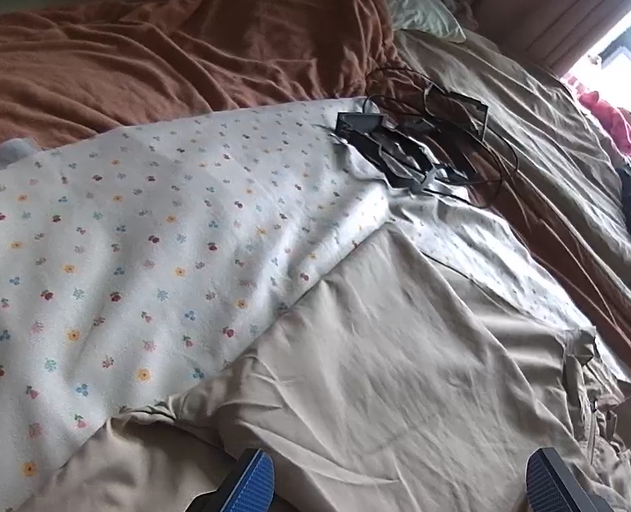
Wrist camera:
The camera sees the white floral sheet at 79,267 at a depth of 21.9 centimeters.
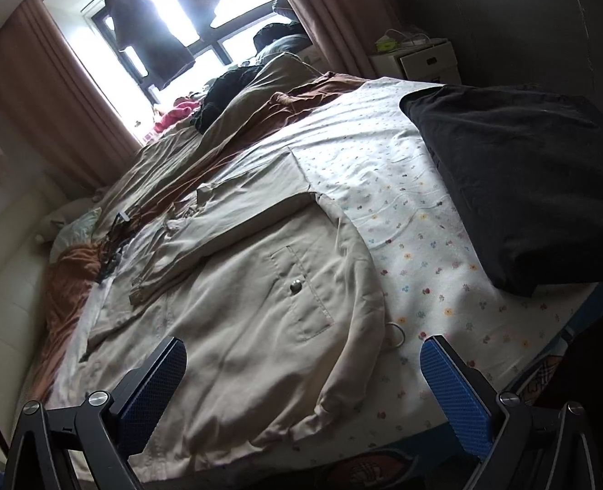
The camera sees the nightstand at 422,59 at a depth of 113.7 centimeters.
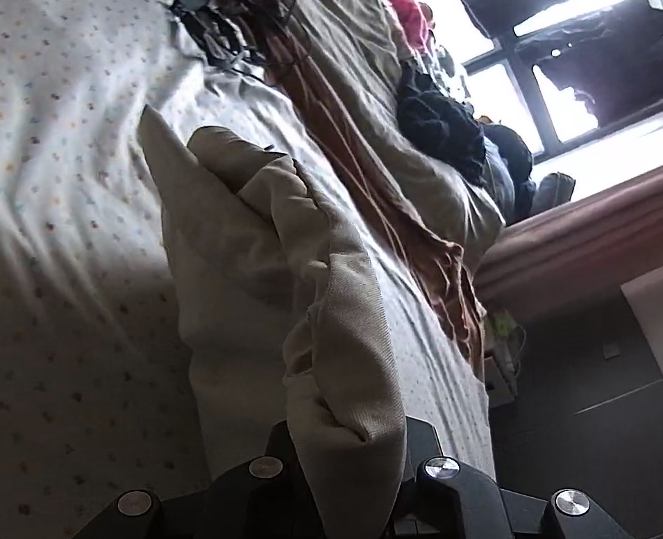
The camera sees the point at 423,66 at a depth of 150.9 centimeters.
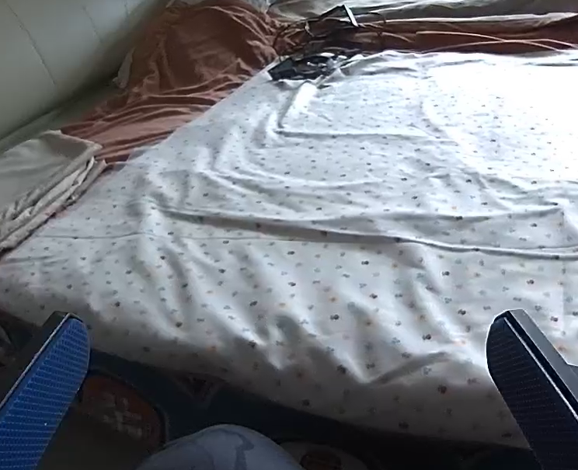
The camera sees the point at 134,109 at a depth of 96.9 centimeters.
